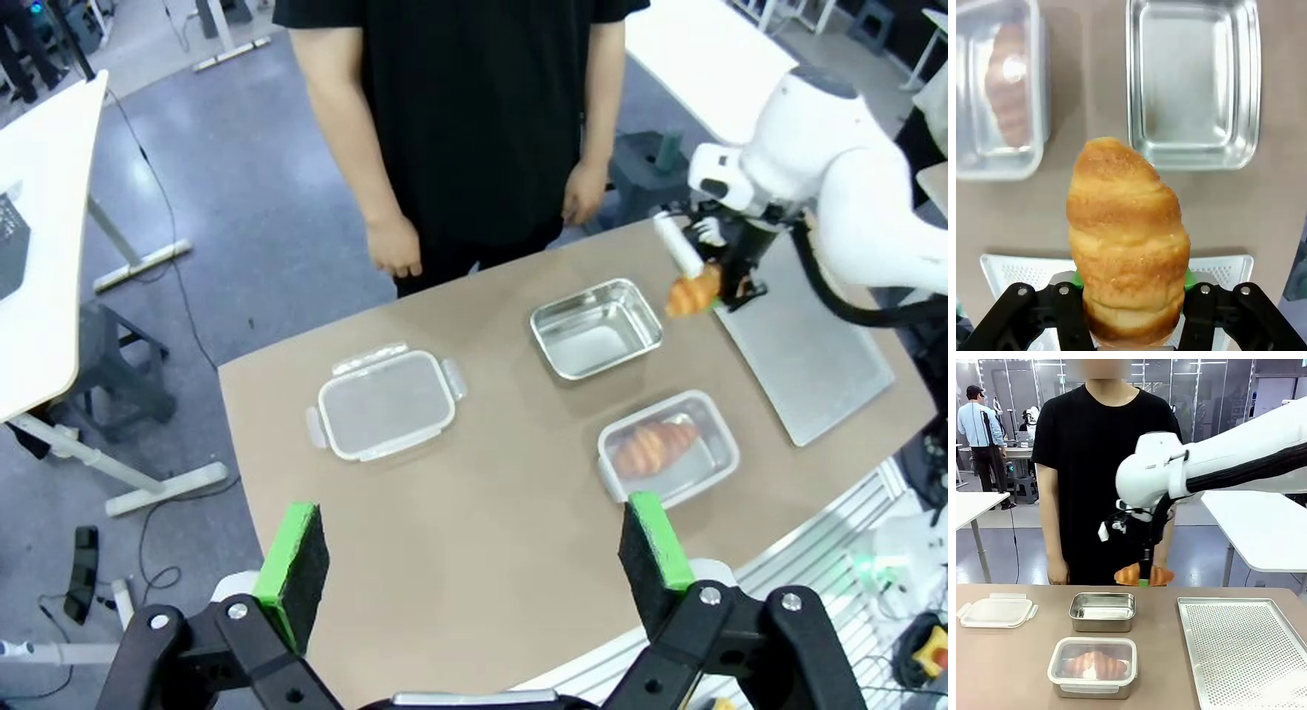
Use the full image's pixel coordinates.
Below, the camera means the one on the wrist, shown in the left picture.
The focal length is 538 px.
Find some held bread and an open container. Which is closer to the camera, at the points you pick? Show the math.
Held bread: pixel (689, 290), depth ~ 61.2 cm
Open container: pixel (595, 327), depth ~ 84.1 cm
Comparison: 61.2 < 84.1
Closer: held bread
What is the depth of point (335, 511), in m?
0.711
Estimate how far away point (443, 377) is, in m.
0.790
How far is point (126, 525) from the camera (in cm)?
153.0
